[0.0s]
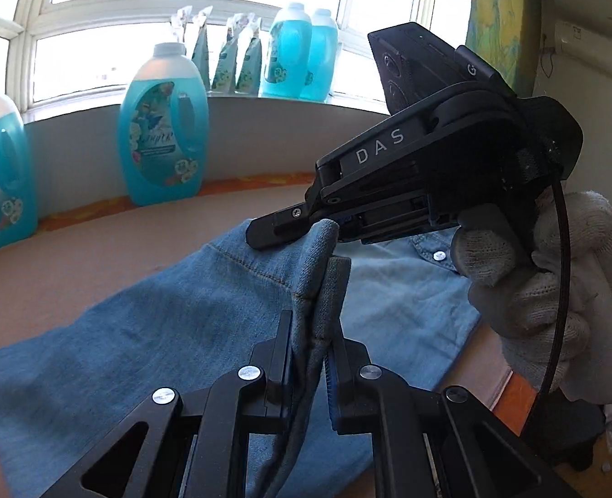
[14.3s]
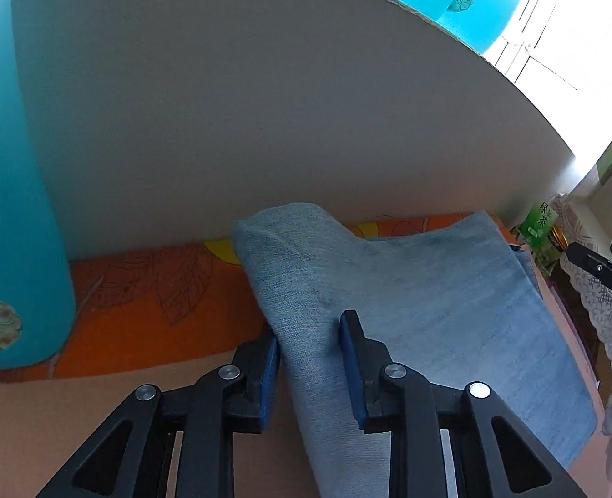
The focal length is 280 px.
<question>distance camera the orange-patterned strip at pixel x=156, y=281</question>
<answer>I'd estimate 6 in.</answer>
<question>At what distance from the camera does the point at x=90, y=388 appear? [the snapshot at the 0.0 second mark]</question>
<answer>Somewhere near 7 in.</answer>
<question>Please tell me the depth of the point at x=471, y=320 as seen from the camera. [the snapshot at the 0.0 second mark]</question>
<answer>It's about 13 in away.</answer>
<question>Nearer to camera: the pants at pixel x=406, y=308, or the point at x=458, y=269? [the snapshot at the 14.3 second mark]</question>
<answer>Should be the pants at pixel x=406, y=308.</answer>
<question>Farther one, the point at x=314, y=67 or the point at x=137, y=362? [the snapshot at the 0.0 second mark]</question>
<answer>My answer is the point at x=314, y=67.</answer>
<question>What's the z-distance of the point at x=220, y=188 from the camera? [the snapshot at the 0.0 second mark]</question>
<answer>Maybe 23 in.</answer>
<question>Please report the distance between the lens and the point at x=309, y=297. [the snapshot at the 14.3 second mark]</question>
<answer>5 in or so.</answer>
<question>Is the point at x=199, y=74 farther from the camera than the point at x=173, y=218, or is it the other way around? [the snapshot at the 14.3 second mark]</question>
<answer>Farther: the point at x=173, y=218</answer>
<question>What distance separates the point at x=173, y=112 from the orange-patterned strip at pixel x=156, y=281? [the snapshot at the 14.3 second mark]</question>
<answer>That's roughly 4 in.</answer>
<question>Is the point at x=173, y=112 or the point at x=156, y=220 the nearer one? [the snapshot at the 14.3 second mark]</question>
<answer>The nearer one is the point at x=173, y=112.</answer>
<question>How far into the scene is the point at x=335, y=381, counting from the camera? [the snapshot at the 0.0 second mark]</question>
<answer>I'd say 3 in.</answer>
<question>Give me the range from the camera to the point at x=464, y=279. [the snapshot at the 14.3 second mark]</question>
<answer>7 in or so.</answer>
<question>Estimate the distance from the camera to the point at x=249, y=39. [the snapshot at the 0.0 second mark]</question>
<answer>The depth is 22 in.</answer>
